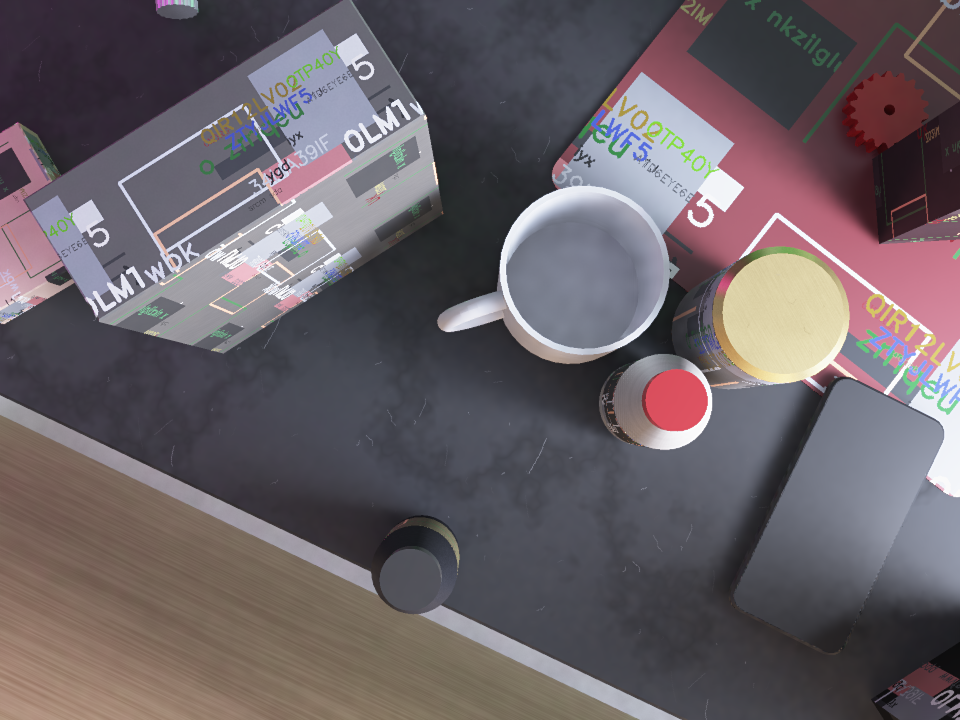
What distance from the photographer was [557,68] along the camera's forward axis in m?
0.662

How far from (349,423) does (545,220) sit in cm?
16.4

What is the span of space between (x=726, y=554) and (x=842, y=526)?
68 millimetres

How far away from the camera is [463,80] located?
661 mm

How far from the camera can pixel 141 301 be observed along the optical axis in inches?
17.63

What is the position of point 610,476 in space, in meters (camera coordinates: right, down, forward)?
(0.076, 0.068, 0.649)

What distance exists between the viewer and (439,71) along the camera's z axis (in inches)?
26.04

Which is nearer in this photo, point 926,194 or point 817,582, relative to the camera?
point 926,194

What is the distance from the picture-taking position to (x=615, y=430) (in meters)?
0.615

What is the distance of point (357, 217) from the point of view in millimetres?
535

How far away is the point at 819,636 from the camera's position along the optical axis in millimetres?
634

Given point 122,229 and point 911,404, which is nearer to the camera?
point 122,229

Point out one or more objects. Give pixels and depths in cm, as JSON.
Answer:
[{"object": "mug", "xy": [574, 277], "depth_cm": 64.9}]

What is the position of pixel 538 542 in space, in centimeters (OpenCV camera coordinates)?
(3.4, 10.6, 64.7)

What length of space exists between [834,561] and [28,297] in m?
0.485

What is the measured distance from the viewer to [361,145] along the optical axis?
442mm

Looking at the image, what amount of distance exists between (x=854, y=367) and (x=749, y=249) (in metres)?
0.092

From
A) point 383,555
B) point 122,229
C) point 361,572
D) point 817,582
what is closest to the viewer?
point 122,229
